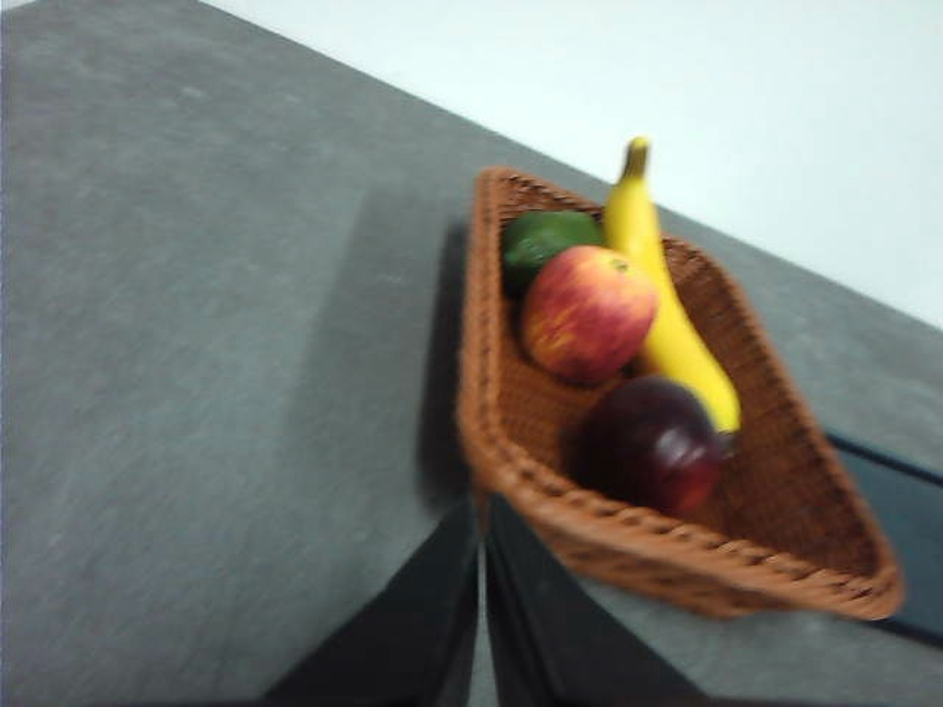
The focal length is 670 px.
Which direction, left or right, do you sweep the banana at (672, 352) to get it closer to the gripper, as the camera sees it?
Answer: left
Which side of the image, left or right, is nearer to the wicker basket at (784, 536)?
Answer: right
